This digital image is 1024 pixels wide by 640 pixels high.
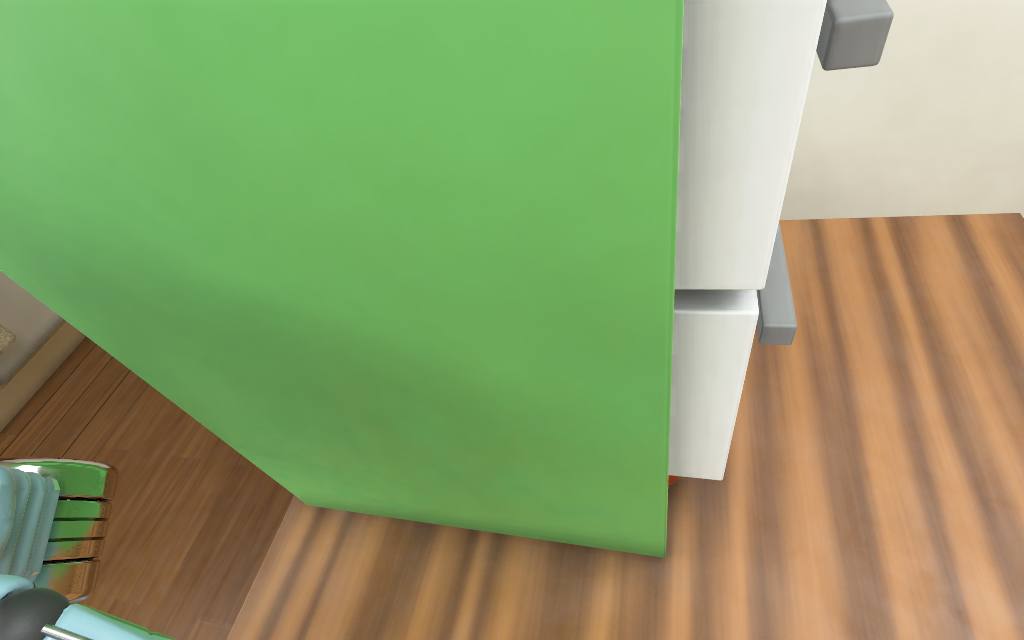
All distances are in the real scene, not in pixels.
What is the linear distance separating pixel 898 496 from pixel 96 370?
2.314 meters

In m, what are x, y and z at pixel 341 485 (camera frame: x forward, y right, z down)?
(0.427, -0.140, 0.136)

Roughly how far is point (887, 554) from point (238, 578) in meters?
1.350

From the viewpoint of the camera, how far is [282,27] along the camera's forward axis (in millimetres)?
135

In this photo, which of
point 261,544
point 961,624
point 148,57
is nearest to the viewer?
point 148,57

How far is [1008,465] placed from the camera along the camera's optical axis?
39.5cm

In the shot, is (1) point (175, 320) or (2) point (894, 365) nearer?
(1) point (175, 320)

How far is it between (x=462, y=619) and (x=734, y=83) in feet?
1.331

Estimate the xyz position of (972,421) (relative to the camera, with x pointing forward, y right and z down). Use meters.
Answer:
(0.421, 0.373, 0.082)

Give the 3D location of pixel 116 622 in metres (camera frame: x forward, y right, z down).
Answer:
(0.127, -0.097, 0.074)

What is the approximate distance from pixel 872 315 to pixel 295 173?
537 mm

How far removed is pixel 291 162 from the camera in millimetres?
170

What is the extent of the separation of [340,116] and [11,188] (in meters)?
0.163

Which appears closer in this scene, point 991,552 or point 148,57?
point 148,57

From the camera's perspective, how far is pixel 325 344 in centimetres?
25.6

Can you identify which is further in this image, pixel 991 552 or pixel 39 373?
pixel 39 373

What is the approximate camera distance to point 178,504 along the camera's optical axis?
55.91 inches

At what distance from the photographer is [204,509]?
139.2cm

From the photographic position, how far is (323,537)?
18.66 inches

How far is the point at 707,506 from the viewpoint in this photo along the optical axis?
16.60 inches

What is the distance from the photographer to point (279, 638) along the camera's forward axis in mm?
425

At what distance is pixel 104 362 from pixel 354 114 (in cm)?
226.1

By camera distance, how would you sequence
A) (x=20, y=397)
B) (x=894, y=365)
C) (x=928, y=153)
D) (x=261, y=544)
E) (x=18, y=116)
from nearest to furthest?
(x=18, y=116)
(x=894, y=365)
(x=928, y=153)
(x=261, y=544)
(x=20, y=397)
